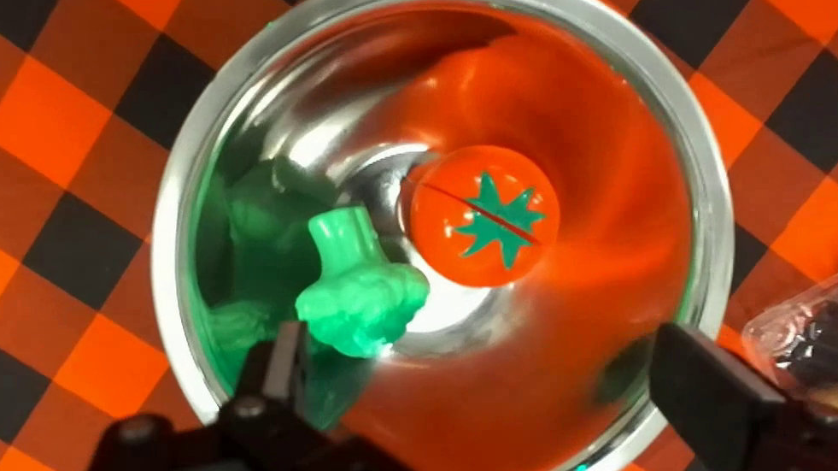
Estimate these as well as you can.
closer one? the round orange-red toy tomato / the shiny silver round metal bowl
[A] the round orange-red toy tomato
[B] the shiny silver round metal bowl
[B] the shiny silver round metal bowl
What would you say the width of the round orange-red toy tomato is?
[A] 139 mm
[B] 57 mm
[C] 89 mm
[B] 57 mm
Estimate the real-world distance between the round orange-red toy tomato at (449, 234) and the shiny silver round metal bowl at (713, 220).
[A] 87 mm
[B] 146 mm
[A] 87 mm
